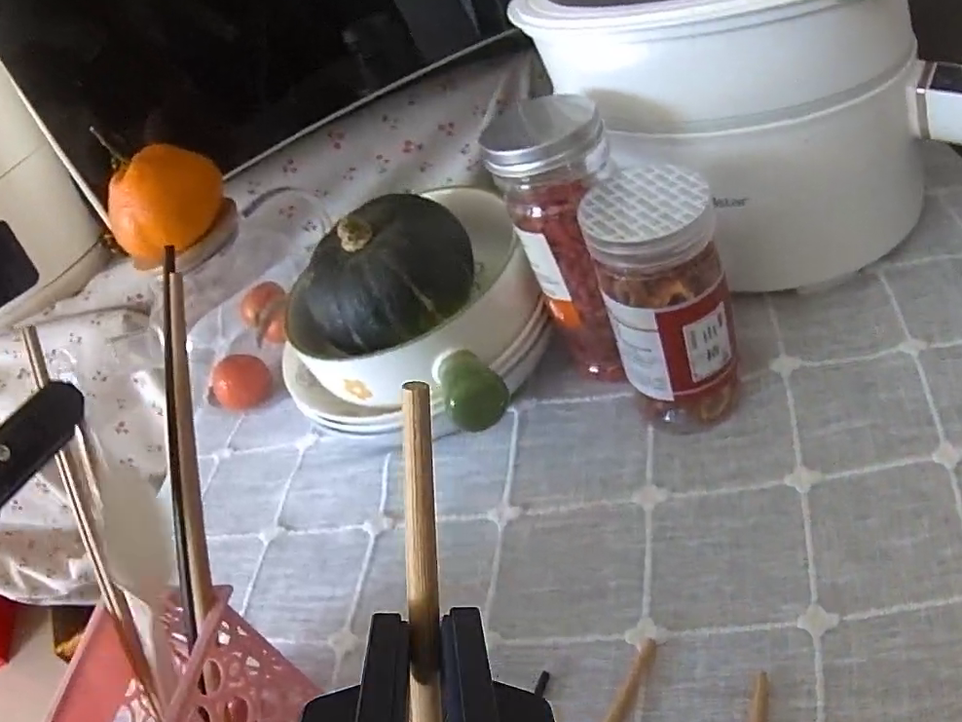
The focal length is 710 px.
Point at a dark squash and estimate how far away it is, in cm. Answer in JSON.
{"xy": [390, 271], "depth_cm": 36.6}
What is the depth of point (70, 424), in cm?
20.8
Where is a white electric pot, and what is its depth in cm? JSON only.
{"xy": [748, 51], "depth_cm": 25.9}
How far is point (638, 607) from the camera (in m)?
0.287
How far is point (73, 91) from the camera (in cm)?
45.7
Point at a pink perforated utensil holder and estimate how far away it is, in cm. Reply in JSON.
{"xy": [239, 702], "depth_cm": 25.1}
